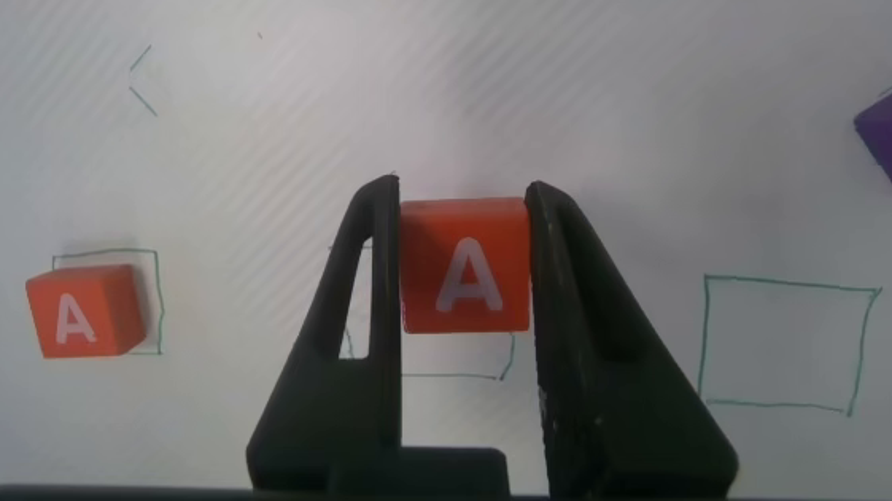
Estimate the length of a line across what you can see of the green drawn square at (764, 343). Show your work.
True span: about 5.0 cm
Edge pixels: (703, 338), (863, 351)
Span in the image = sqrt((863 - 703)^2 + (351 - 338)^2) = 161 px
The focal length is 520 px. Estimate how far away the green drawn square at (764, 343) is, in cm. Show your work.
Distance = focal length * true span / span in the image = 520 * 5.0 / 161 = 16.1 cm
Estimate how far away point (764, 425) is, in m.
0.174
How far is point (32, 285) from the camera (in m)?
0.176
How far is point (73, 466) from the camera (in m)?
0.207
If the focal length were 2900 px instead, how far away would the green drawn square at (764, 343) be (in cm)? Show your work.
Distance = focal length * true span / span in the image = 2900 * 5.0 / 161 = 90.1 cm
